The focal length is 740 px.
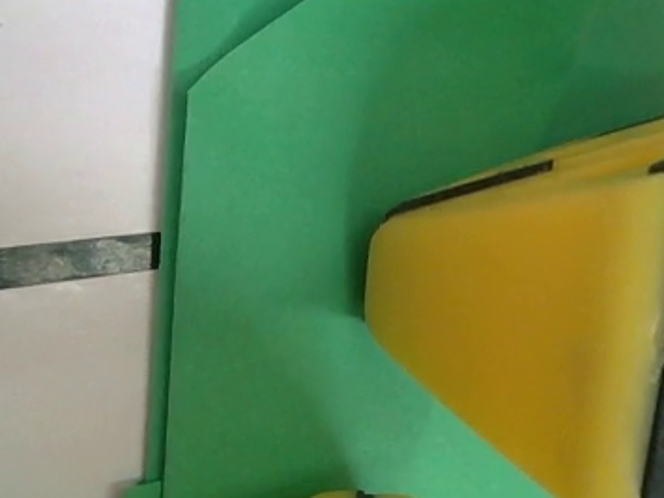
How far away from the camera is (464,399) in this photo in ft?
0.26

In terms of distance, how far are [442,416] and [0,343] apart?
2.32 inches

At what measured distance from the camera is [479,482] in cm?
10.8

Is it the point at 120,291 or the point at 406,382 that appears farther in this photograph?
the point at 406,382

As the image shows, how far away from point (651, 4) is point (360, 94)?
0.07 m

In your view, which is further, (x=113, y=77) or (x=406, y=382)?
(x=406, y=382)

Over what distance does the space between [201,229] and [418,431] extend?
42mm

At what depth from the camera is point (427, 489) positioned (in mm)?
103

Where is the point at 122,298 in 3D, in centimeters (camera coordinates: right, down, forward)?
(-2.2, 0.5, 8.0)

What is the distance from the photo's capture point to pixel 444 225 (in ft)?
0.26

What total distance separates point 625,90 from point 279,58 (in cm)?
6.7

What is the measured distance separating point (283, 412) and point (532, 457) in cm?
3.1

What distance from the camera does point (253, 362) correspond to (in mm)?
87

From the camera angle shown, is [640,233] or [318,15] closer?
[640,233]

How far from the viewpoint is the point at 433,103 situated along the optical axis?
0.10m

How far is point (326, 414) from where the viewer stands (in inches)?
3.68

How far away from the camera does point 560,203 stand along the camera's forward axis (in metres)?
0.07

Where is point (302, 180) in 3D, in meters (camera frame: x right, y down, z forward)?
(-0.004, -0.008, 0.090)

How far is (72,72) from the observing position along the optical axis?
2.99 inches

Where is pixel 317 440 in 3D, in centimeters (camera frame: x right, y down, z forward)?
(-0.2, 2.4, 9.3)

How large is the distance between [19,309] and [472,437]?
6.5 centimetres
